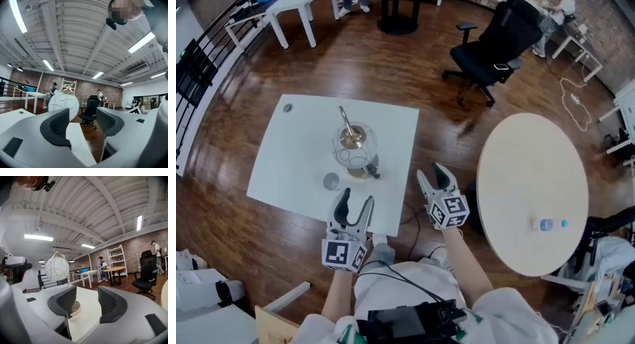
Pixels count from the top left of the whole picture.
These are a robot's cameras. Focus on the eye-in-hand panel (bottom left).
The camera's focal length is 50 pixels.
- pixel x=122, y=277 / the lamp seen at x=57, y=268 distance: 3.39 m
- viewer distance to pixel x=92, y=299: 0.36 m
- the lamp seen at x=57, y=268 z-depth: 0.21 m
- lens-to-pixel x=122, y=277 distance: 2.38 m
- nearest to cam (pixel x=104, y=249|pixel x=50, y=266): pixel x=50, y=266
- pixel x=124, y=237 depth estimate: 2.66 m
